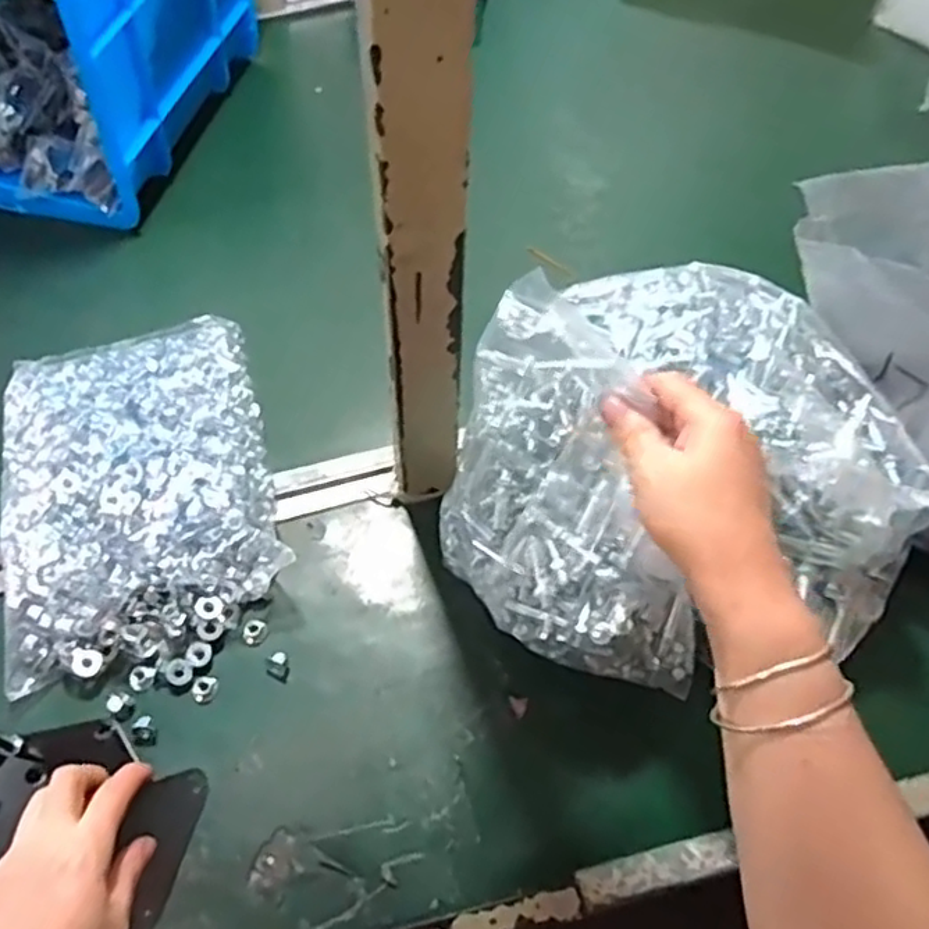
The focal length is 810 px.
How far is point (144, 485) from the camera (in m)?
0.56
